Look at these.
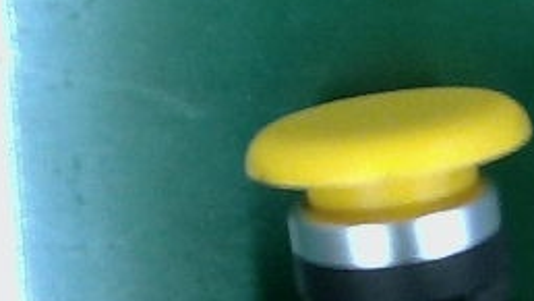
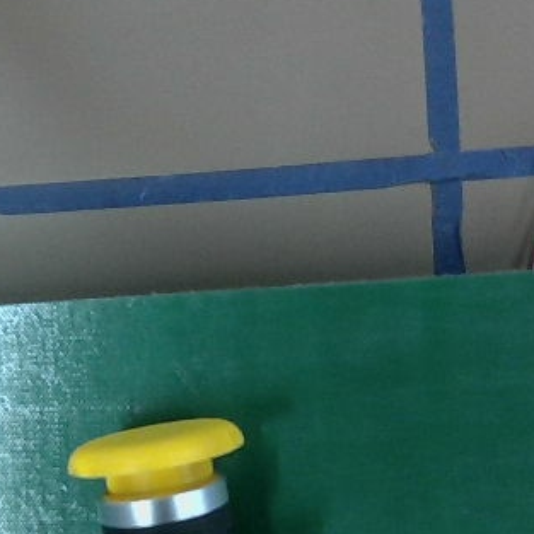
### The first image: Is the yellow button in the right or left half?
right

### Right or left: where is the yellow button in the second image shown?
left

